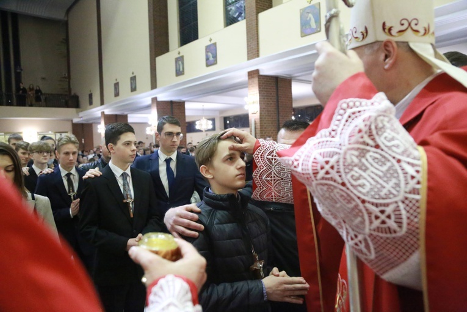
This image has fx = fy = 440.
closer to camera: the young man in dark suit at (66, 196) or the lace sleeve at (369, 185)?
The lace sleeve.
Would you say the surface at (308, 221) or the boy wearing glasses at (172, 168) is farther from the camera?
The boy wearing glasses at (172, 168).
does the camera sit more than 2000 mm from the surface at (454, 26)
Yep.
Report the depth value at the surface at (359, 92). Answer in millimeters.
About 1138 mm.
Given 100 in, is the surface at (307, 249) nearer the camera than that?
Yep.
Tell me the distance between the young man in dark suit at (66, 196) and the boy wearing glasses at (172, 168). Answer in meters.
About 0.720 m.
